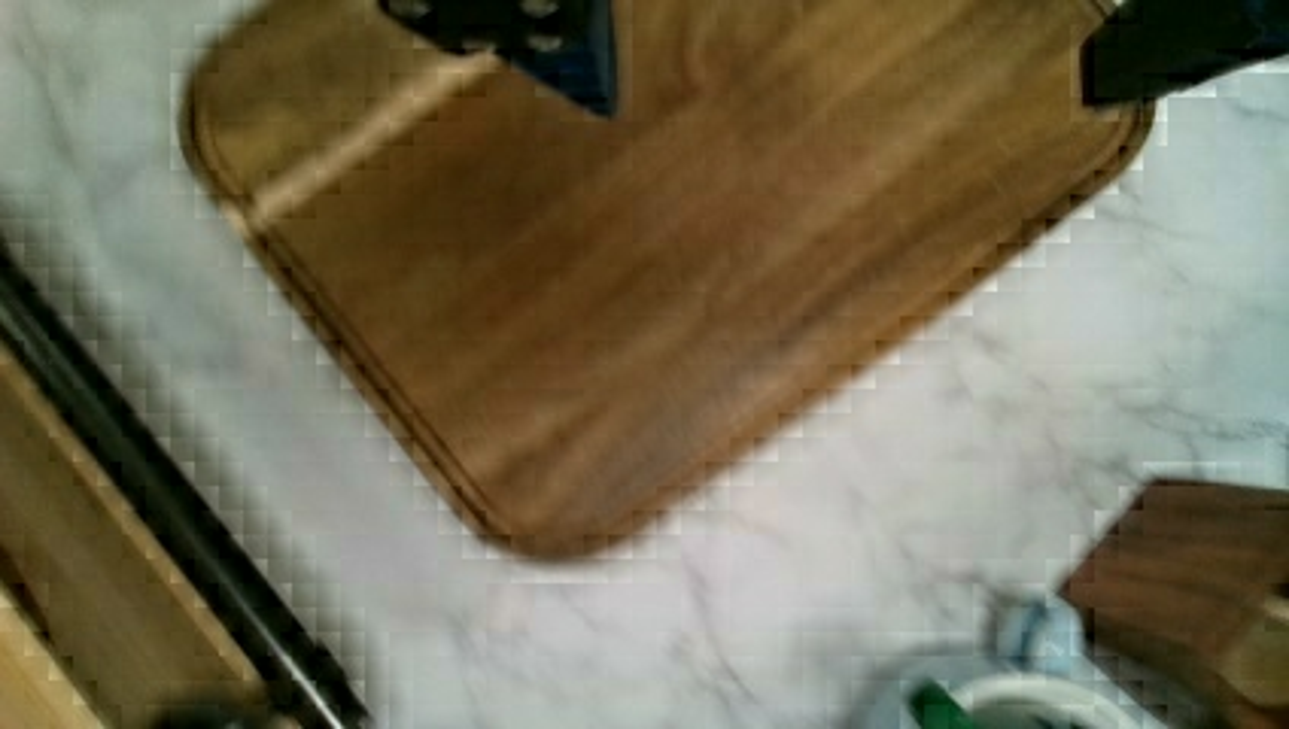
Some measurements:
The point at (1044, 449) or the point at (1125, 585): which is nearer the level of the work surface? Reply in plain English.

It's the point at (1044, 449).

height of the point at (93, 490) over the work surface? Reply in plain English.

It's 1.4 in up.

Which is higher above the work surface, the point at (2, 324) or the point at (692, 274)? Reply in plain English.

The point at (2, 324) is higher.

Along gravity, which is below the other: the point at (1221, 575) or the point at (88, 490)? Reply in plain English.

It's the point at (88, 490).

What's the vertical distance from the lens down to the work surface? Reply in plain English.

It's 17.3 in up.

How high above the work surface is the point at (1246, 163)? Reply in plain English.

Its height is 0.0 in.

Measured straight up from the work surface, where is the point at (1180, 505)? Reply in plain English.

It's 1.2 in up.

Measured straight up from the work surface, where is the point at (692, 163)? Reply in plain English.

It's 0.6 in up.

